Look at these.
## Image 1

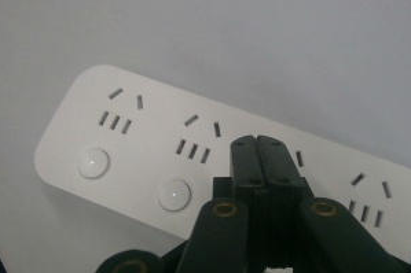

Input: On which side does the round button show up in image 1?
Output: left
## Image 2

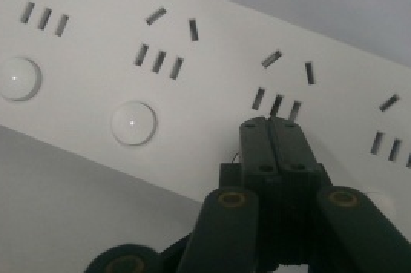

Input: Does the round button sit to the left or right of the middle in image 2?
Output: left
